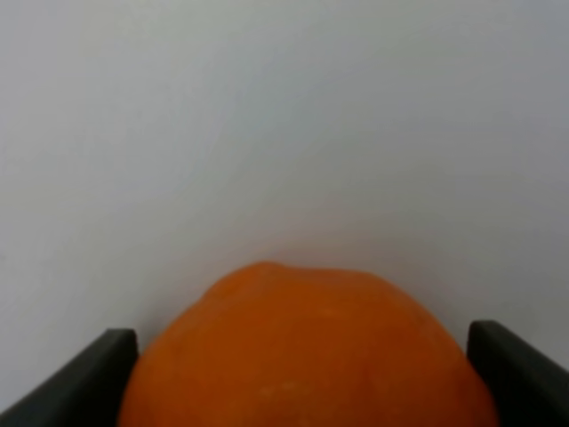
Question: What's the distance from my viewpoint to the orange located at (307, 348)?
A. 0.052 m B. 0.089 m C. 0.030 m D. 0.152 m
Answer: B

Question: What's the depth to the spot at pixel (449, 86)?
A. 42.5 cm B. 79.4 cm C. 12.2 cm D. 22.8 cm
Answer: C

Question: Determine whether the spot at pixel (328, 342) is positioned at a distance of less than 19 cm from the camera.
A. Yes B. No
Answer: A

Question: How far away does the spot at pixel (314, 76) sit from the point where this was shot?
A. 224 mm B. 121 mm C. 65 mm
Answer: B

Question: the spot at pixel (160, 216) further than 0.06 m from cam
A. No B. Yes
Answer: B

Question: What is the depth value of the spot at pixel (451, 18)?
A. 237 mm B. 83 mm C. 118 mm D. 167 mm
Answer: C

